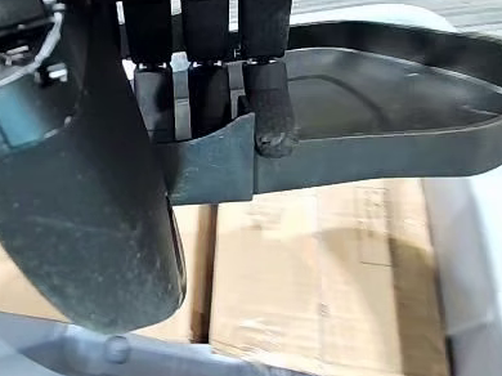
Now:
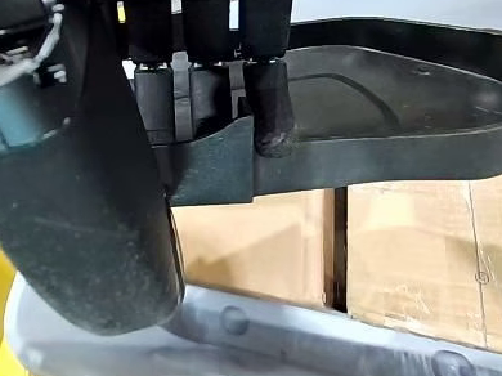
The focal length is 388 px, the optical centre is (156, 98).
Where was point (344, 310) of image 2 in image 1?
[208, 344]
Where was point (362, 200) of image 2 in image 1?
[230, 236]
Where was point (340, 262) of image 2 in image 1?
[209, 295]
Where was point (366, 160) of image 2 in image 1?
moved
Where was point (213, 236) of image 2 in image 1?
hidden
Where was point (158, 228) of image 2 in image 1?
on the gripper
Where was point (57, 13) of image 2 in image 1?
on the gripper
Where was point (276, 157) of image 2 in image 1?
on the gripper
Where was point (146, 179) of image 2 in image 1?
on the gripper
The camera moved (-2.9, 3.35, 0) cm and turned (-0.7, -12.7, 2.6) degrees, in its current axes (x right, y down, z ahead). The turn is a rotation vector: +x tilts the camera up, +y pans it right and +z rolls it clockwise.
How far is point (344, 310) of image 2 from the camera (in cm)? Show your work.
Same point in image 1: (208, 344)
Lens distortion: small
Without the rotation = (208, 344) rotated by (0.7, 12.7, -2.6) degrees = (311, 347)
Disparity in y = 347 - 310 = 37 px
Pixels from centre = 347 - 98 = 249 px
Depth = (focal length * move down - pixels from centre * move ahead) / disparity = (388 * 3.35 - 249 * 0) / 37 = (1299.8 - 0) / 37 = 1299.8 / 37 = 35.1 cm
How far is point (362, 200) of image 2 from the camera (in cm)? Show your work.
Same point in image 1: (230, 236)
Lens distortion: small
Without the rotation = (230, 236) rotated by (0.7, 12.7, -2.6) degrees = (331, 235)
Disparity in y = 235 - 200 = 35 px
Pixels from centre = 235 - 98 = 137 px
Depth = (focal length * move down - pixels from centre * move ahead) / disparity = (388 * 3.35 - 137 * 0) / 35 = (1299.8 - 0) / 35 = 1299.8 / 35 = 37.1 cm
